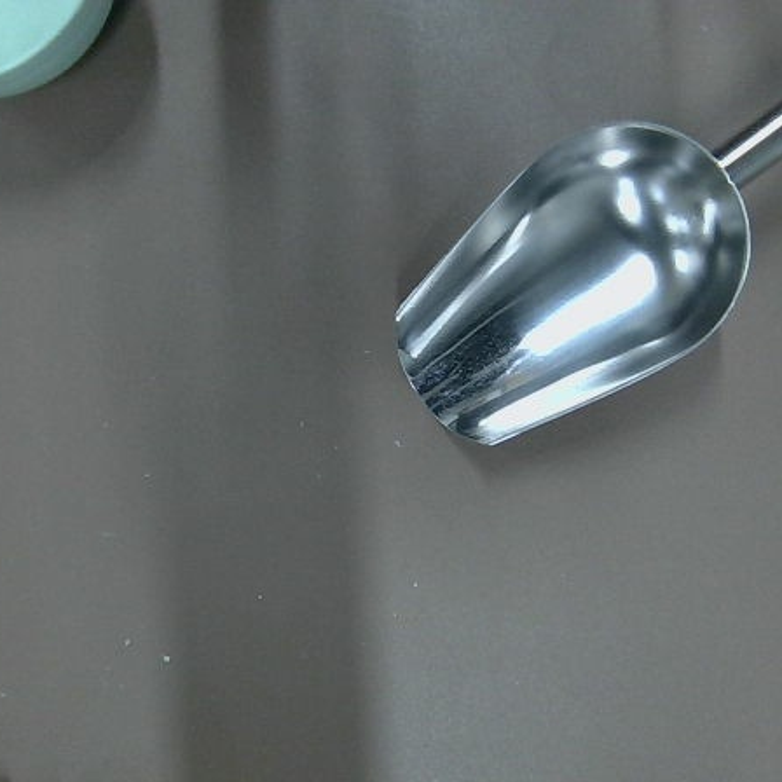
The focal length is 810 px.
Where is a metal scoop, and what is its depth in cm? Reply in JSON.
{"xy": [604, 266], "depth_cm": 33.4}
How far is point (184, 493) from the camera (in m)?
0.363
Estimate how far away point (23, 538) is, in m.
0.369
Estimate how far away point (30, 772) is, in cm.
36.6
